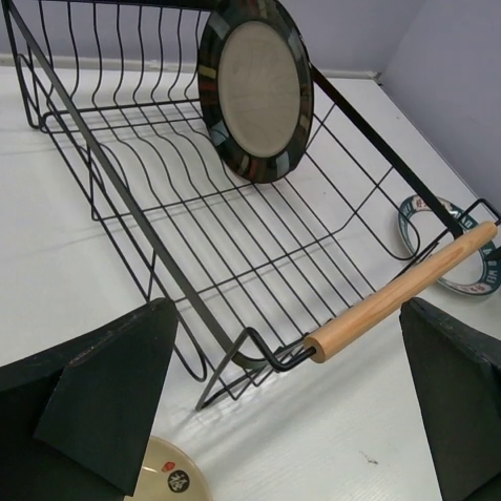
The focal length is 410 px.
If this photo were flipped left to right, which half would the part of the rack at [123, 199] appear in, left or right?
right
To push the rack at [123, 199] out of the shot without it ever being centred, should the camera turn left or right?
right
